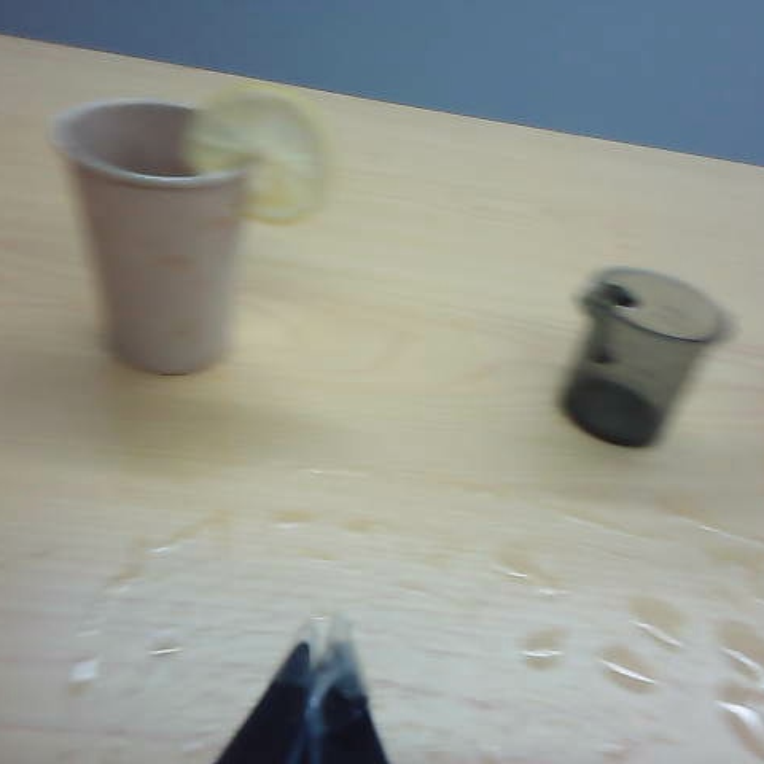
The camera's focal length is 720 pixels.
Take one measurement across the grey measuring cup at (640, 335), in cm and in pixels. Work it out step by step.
Real size ≈ 8.2 cm
Endpoints: (579, 426), (677, 281)
Size in the image = √((677 - 579)² + (426 - 281)²) = 175 px
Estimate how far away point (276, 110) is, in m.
0.26
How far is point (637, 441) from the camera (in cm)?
32.7
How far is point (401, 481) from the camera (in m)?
0.29
